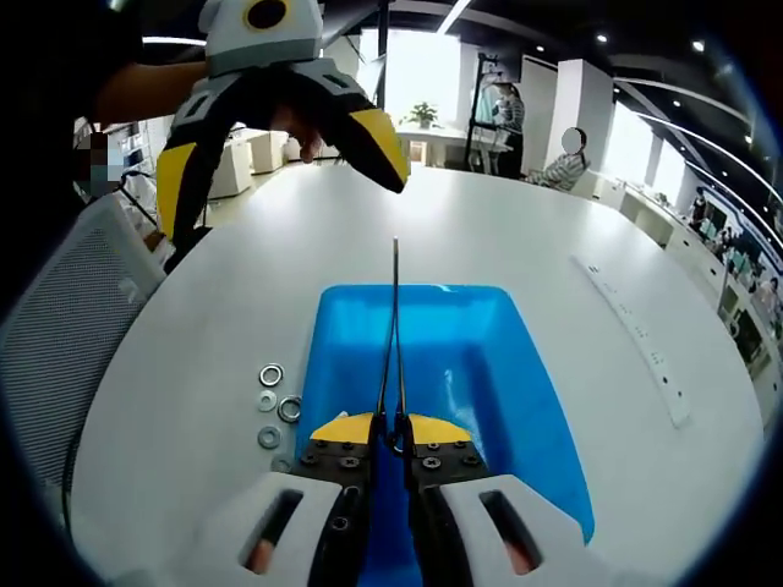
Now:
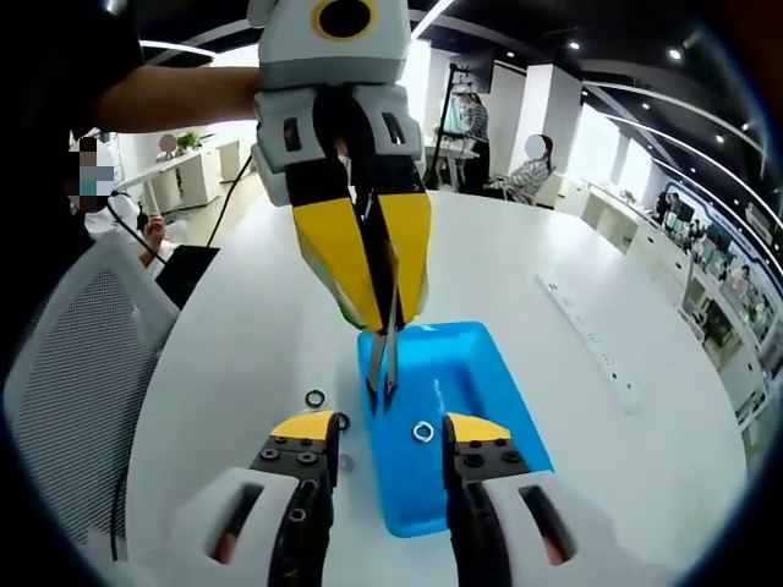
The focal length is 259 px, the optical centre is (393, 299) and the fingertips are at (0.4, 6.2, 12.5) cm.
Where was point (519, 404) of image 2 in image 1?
[548, 393]
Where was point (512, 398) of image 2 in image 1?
[539, 385]
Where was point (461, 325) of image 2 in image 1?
[482, 291]
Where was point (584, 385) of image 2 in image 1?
[631, 387]
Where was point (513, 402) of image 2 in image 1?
[540, 392]
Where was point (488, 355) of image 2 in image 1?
[511, 331]
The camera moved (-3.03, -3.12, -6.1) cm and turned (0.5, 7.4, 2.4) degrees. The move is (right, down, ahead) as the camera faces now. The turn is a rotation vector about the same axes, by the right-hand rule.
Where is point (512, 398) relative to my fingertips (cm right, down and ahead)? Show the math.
Match in image 1: (539, 385)
Lens distortion: too large to triangulate
Depth by eye ≈ 18.6 cm
Right of the camera ≈ 9.7 cm
Down from the camera ≈ 8.1 cm
Offset = (right, down, depth) - fingertips = (9.7, 8.1, 18.6) - (0.4, 6.2, 12.5) = (9.3, 1.9, 6.1) cm
Between the fingers? no
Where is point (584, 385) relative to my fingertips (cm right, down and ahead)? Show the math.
Match in image 1: (631, 387)
Lens distortion: too large to triangulate
Depth by eye ≈ 24.6 cm
Right of the camera ≈ 23.9 cm
Down from the camera ≈ 10.9 cm
Offset = (right, down, depth) - fingertips = (23.9, 10.9, 24.6) - (0.4, 6.2, 12.5) = (23.5, 4.7, 12.1) cm
Between the fingers? no
